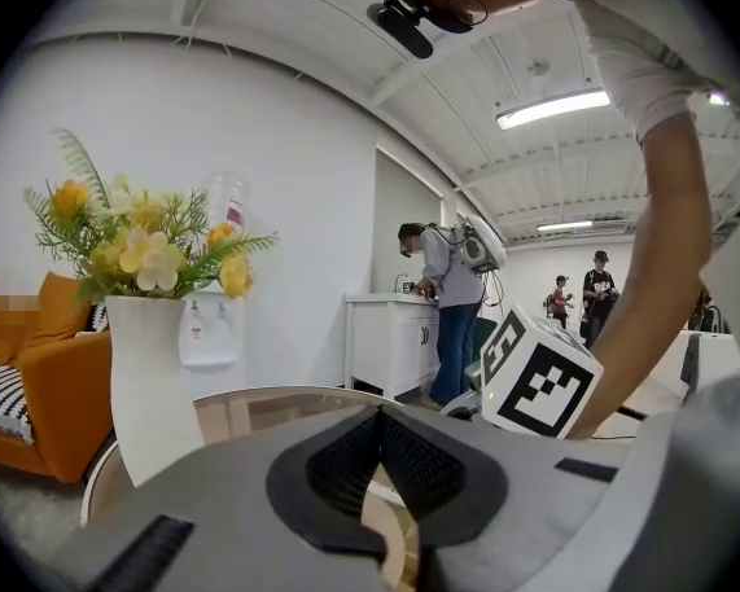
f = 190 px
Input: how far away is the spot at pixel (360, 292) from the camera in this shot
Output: 1.655 m
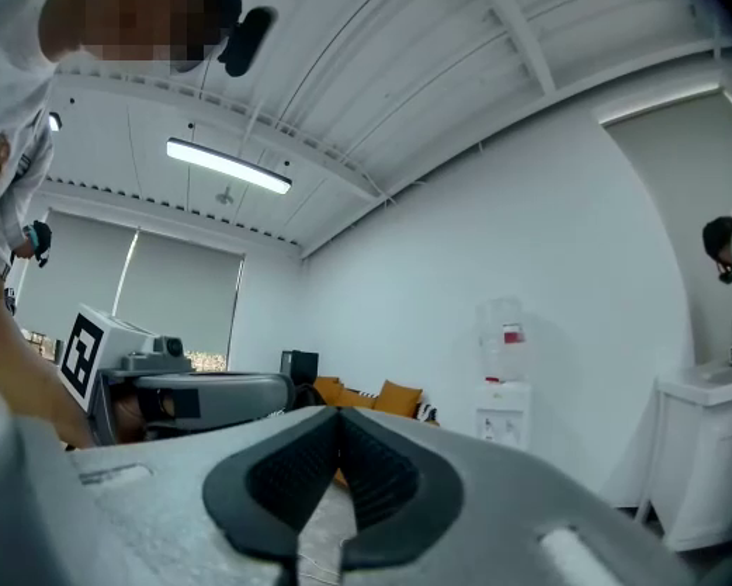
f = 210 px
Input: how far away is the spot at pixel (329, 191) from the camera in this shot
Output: 2.517 m
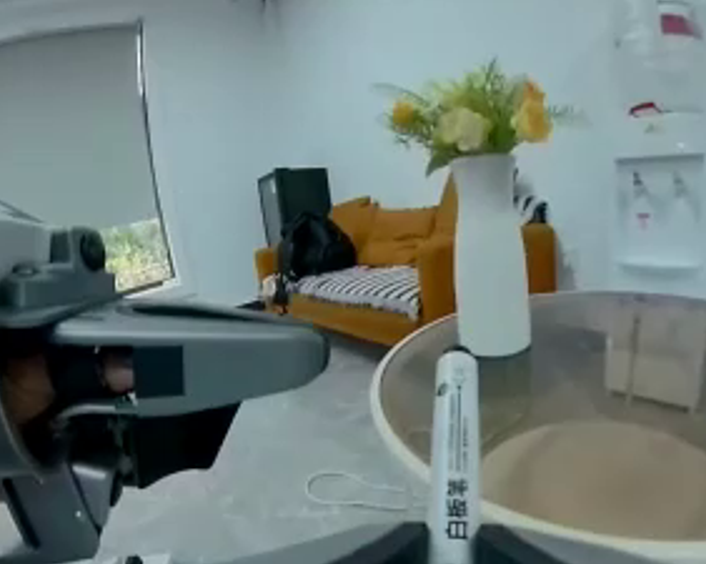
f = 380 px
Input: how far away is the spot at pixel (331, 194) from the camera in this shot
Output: 2.945 m
